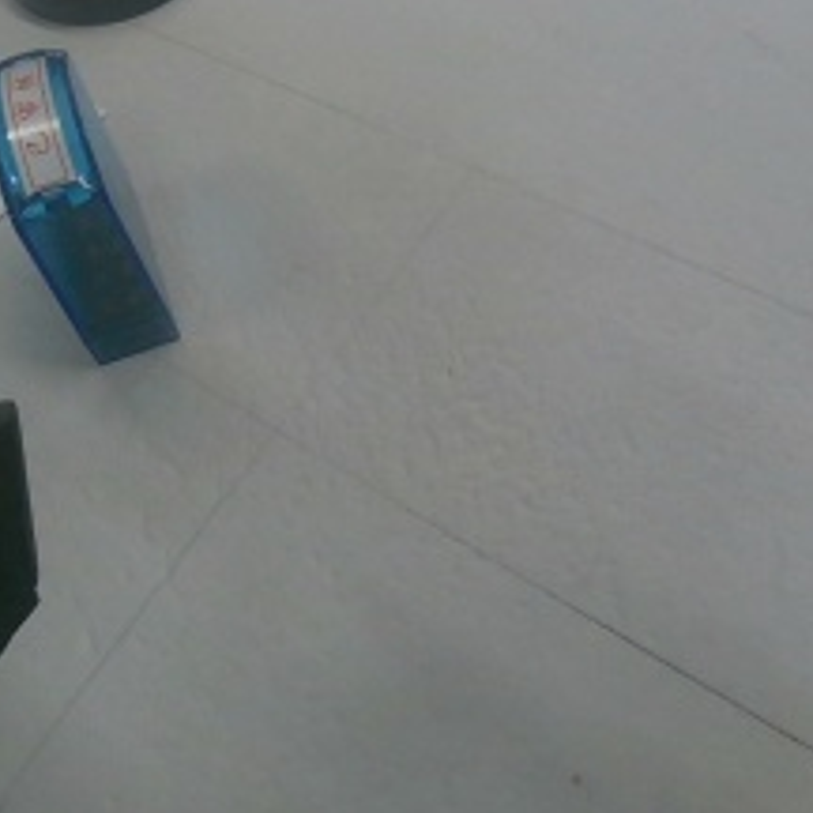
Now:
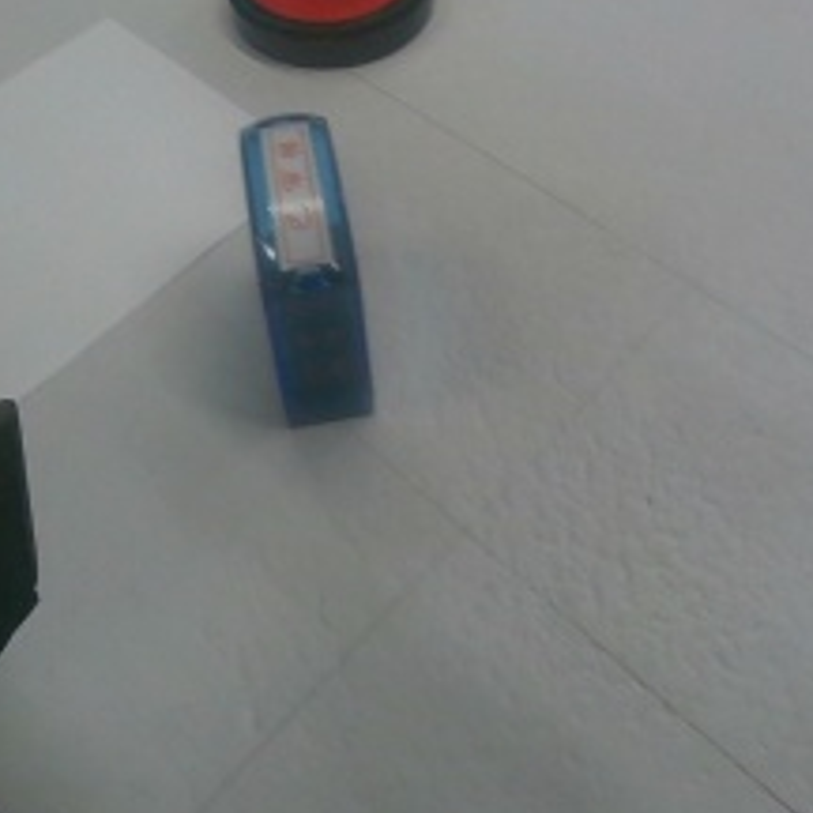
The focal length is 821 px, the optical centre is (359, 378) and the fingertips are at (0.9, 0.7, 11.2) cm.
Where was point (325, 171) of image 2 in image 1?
[61, 96]
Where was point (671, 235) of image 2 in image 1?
[452, 127]
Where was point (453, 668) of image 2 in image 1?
[277, 557]
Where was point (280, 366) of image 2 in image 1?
[62, 301]
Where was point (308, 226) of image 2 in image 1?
[47, 149]
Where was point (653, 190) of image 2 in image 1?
[432, 89]
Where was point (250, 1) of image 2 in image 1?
out of view
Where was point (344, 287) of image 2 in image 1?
[98, 205]
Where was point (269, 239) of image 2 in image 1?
[11, 166]
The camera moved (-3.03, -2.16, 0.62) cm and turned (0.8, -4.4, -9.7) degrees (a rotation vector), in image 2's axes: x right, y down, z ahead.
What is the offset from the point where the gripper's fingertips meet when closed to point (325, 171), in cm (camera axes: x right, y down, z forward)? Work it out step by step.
In image 1: (61, 96)
Lens distortion: small
With the camera's turn undone = (61, 96) rotated by (-0.8, 4.4, 9.7) degrees = (180, 75)
Shift in x = 180 - 325 = -145 px
Pixels from centre = 180 - 359 = -179 px
Depth = (focal length * move right - pixels from centre * move ahead) / shift = (821 * (-3.03) - (-179) * 0.62) / (-145) = (-2487.63 - (-110.98)) / (-145) = -2376.65 / (-145) = 16.4 cm
Right of the camera = (x - centre x) * depth / focal length = (325 - 359) * 16.4 / 821 = -0.7 cm
Down from the camera = (y - centre y) * depth / focal length = (171 - 378) * 16.4 / 821 = -4.1 cm
From the fingertips = (right, down, depth) - fingertips = (-0.7, -4.1, 16.4) - (0.9, 0.7, 11.2) = (-1.6, -4.8, 5.2) cm
Between the fingers? no
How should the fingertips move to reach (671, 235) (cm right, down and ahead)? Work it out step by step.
In image 1: (452, 127)
Lens distortion: small
With the camera's turn undone = (452, 127) rotated by (-0.8, 4.4, 9.7) degrees = (556, 161)
Shift in x = 556 - 671 = -115 px
Pixels from centre = 556 - 359 = 197 px
Depth = (focal length * move right - pixels from centre * move ahead) / shift = (821 * (-3.03) - 197 * 0.62) / (-115) = (-2487.63 - 122.14) / (-115) = -2609.77 / (-115) = 22.7 cm
Right of the camera = (x - centre x) * depth / focal length = (671 - 359) * 22.7 / 821 = 8.6 cm
Down from the camera = (y - centre y) * depth / focal length = (235 - 378) * 22.7 / 821 = -4.0 cm
From the fingertips = (right, down, depth) - fingertips = (8.6, -4.0, 22.7) - (0.9, 0.7, 11.2) = (7.7, -4.7, 11.5) cm
Between the fingers? no
